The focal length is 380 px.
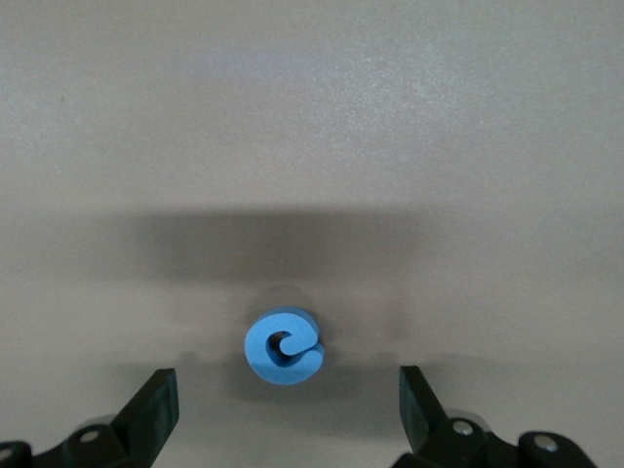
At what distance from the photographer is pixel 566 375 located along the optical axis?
0.16 m

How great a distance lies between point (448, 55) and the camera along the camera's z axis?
139 mm

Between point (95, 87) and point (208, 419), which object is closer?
point (95, 87)

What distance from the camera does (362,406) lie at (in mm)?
170

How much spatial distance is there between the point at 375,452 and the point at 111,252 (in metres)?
0.15

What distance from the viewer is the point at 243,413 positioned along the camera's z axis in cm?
17.3

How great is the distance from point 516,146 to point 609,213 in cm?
4.5

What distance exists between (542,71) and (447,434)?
13.0cm

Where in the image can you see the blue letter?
(282, 345)

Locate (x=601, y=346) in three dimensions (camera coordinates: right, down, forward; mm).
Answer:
(122, 47, 158)

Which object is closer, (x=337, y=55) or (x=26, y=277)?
(x=337, y=55)

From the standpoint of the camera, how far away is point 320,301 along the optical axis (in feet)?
0.53

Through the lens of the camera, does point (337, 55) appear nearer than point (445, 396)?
Yes

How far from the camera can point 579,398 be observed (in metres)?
0.16

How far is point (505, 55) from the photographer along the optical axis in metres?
0.14

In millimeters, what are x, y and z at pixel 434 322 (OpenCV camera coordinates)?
(51, 37, 160)

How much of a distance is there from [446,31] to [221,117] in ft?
0.30

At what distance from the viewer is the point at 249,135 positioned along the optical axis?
15.1 centimetres
